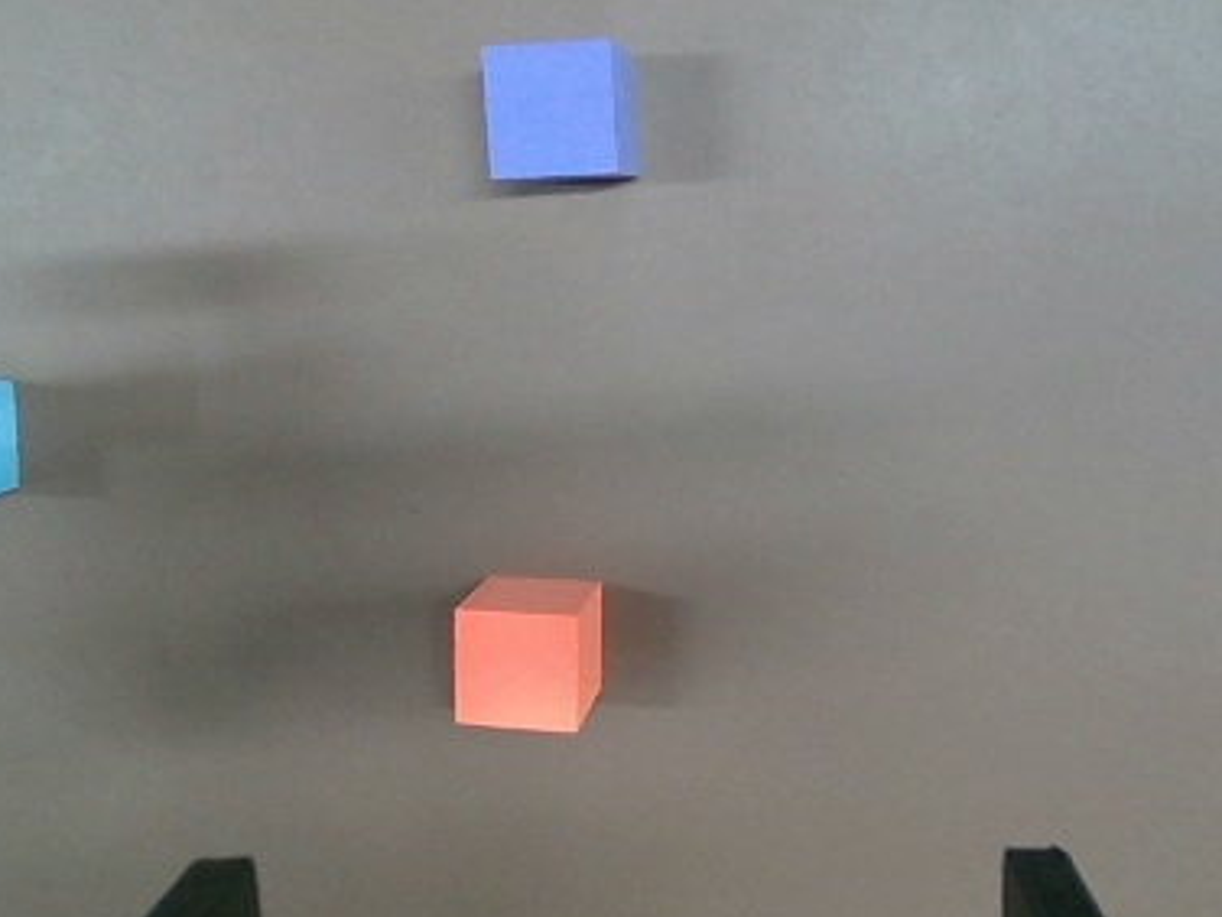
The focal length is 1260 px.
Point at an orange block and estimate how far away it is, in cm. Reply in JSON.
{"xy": [524, 629], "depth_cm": 61.5}
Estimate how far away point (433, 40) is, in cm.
63.2
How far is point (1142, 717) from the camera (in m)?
0.64
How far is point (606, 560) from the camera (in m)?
0.67
